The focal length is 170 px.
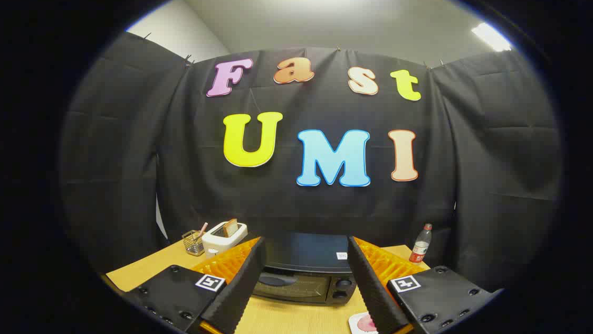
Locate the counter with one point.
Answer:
(144, 269)

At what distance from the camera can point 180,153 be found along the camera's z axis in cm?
81.3

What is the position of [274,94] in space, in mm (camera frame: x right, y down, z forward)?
(-123, -423, 798)

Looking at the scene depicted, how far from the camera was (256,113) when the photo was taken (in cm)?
80.0

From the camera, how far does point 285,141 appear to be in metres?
0.779

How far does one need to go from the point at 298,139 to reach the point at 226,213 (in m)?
0.549

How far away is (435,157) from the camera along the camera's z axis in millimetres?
653

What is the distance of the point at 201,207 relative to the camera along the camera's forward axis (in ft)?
2.603

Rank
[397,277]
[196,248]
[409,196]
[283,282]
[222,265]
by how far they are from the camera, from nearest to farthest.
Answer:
[397,277] < [222,265] < [283,282] < [196,248] < [409,196]

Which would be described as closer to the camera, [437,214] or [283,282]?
[283,282]

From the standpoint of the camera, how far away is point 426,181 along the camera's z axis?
2.192ft

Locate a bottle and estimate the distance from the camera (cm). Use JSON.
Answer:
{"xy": [421, 243], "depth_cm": 42.7}

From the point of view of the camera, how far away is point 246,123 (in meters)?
0.801

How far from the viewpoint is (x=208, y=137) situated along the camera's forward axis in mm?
811

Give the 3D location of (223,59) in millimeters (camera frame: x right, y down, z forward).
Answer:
(-519, -831, 841)

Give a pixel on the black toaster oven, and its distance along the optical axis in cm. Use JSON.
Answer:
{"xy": [307, 272], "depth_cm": 29.9}

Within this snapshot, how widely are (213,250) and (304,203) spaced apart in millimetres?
462

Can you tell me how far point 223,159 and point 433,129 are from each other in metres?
1.109

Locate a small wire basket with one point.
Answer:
(193, 243)

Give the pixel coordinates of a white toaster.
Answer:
[224, 236]

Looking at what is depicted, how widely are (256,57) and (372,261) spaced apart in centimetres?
117.3

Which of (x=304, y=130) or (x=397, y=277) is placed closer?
(x=397, y=277)
